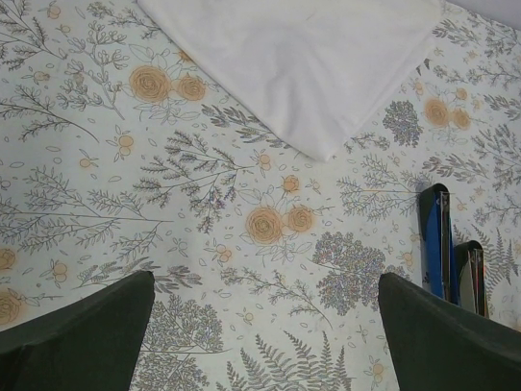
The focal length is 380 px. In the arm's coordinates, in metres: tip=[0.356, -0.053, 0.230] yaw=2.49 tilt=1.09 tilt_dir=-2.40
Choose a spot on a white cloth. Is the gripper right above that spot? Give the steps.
White cloth: at (312, 63)
Where the gripper would land: (191, 292)
Error right in the picture ~ 0.122 m
Error up in the picture ~ 0.254 m
Picture right, in the arm's axes = (cos(yaw), sin(yaw)) = (cos(2.49), sin(2.49)) = (-0.795, 0.606)
Picture up, in the arm's axes = (-sin(yaw), cos(yaw)) = (-0.606, -0.795)
Move = error right * picture right + error up * picture up = 0.122 * (-0.795, 0.606) + 0.254 * (-0.606, -0.795) = (-0.251, -0.128) m
Goal = tip + move = (0.356, -0.053) + (-0.251, -0.128) = (0.105, -0.181) m
Length of the move = sqrt((-0.251)**2 + (-0.128)**2) = 0.282 m
Lined up (within 0.02 m)? 0.282 >= 0.02, so no
